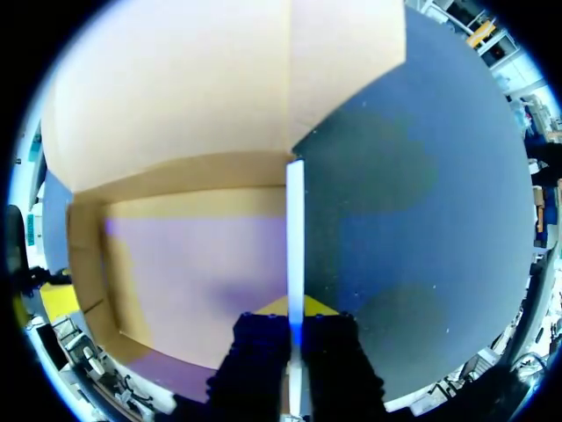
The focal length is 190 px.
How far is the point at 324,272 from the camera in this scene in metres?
0.105

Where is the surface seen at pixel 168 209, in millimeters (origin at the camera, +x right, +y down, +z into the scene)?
(-83, -11, 101)

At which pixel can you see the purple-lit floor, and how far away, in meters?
(192, 272), 0.103 meters

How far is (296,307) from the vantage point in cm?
7.0

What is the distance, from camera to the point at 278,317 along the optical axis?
0.073 m

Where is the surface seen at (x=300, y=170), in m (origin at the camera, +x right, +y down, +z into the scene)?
(0.003, -0.021, 0.069)

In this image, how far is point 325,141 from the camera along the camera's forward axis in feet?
0.337

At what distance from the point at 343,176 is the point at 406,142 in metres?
0.059

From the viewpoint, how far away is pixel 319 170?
103mm

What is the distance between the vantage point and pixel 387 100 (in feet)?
0.339

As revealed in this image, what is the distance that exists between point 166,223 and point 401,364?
0.223 meters

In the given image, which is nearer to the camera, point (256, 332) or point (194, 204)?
point (256, 332)

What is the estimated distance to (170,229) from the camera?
10.2 cm

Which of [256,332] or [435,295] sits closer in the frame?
[256,332]

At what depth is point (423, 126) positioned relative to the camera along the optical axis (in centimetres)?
10.4

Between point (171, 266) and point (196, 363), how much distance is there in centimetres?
8.7

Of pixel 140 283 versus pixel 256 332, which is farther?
pixel 140 283

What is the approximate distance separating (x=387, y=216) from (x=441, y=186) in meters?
0.059
